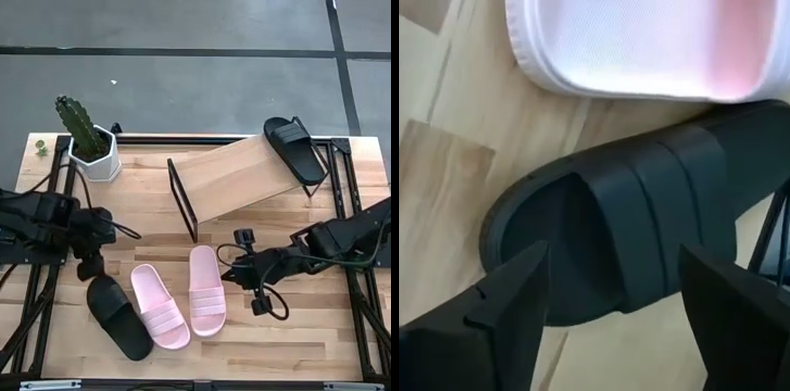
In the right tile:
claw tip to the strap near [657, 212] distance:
4.0 inches
